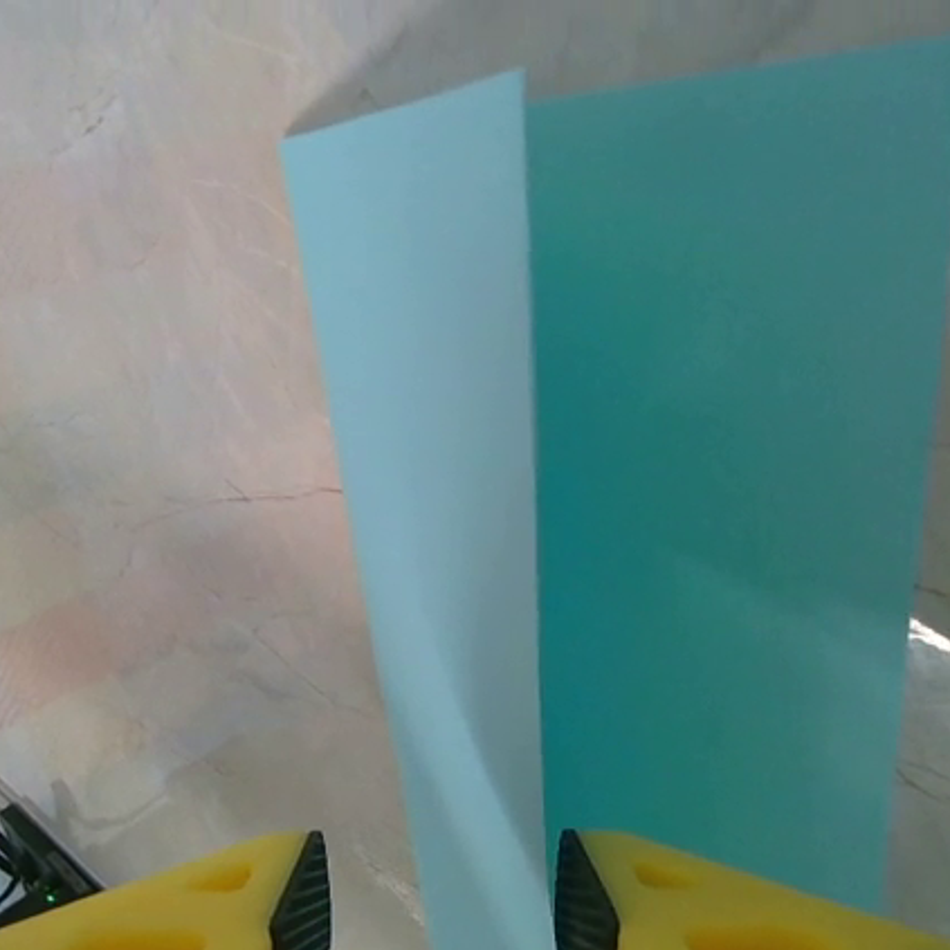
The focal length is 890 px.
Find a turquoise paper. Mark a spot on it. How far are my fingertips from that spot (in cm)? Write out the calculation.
Where the fingertips would meet: pixel (441, 875), depth: about 9.3 cm
Turquoise paper: pixel (744, 225), depth: about 9.2 cm
Forward = object depth - fingertip depth = 9.2 - 9.3 = -0.1 cm
Right of the fingertips: about 3.2 cm
Down from the fingertips: about -6.8 cm
Straight-line distance = sqrt(forward^2 + right^2 + down^2) = sqrt((-0.1)^2 + 3.2^2 + (-6.8)^2) = 7.5 cm
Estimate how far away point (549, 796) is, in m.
0.16
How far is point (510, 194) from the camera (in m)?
0.11
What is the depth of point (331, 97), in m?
0.13
